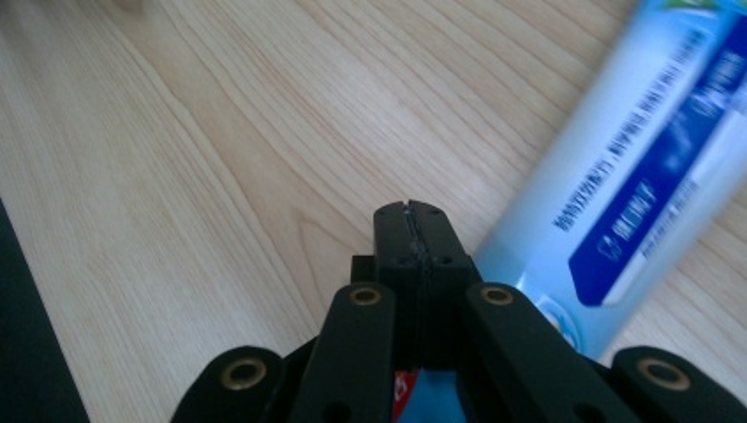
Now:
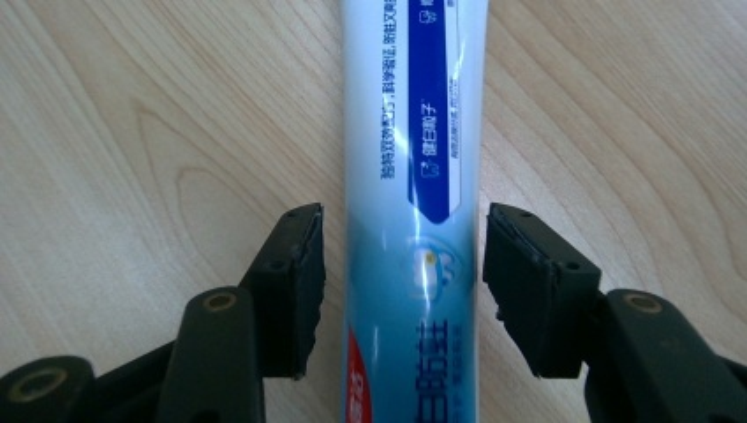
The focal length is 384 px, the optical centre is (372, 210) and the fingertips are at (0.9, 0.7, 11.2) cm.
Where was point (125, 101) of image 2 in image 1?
[286, 210]
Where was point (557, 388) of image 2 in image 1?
out of view
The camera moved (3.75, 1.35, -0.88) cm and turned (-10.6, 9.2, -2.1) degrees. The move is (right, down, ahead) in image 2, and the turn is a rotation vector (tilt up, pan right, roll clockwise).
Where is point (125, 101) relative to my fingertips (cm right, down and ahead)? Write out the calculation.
Match in image 1: (286, 210)
Lens distortion: small
Corrected for the turn = (286, 210) rotated by (10.6, -9.2, 2.1) degrees = (217, 132)
Disparity in x = 217 - 125 = 92 px
Pixels from centre = 217 - 372 = -155 px
Depth = (focal length * move right - pixels from centre * move ahead) / disparity = (384 * 3.75 - (-155) * (-0.88)) / 92 = (1440 - 136.4) / 92 = 1303.6 / 92 = 14.2 cm
Right of the camera ~ -9.3 cm
Down from the camera ~ -4.1 cm
Offset = (right, down, depth) - fingertips = (-9.3, -4.1, 14.2) - (0.9, 0.7, 11.2) = (-10.2, -4.8, 3.0) cm
If I closed now, would that point be between the fingertips? no
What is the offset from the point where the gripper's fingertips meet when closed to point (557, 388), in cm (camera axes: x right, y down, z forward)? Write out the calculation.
Match in image 1: out of view, so can't triangulate
Depth ~ 12.5 cm
Right of the camera = (x - centre x) * depth / focal length = (557 - 372) * 12.5 / 384 = 6.0 cm
Down from the camera = (y - centre y) * depth / focal length = (388 - 210) * 12.5 / 384 = 5.8 cm
Offset = (right, down, depth) - fingertips = (6.0, 5.8, 12.5) - (0.9, 0.7, 11.2) = (5.1, 5.1, 1.3) cm
If I closed now, would that point be between the fingertips? no
